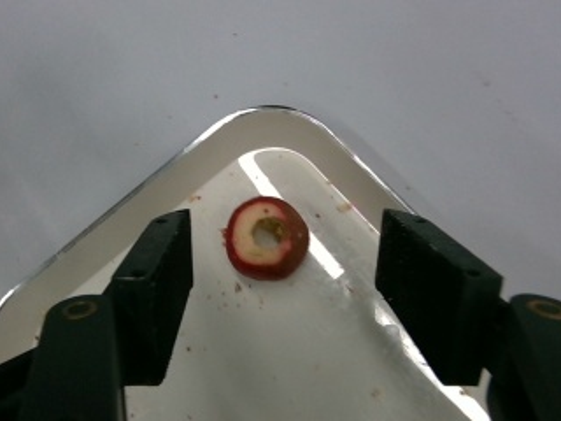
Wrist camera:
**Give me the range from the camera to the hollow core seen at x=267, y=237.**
5.0 in

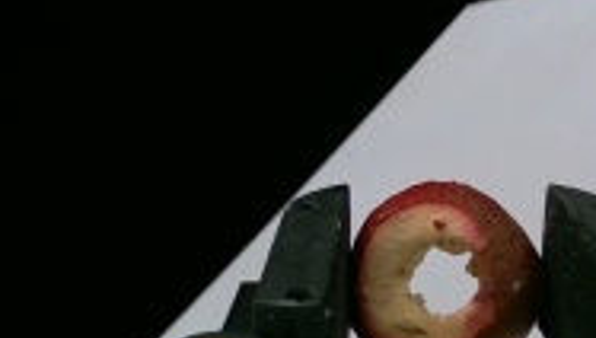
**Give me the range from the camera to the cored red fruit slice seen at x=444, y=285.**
12.0 in

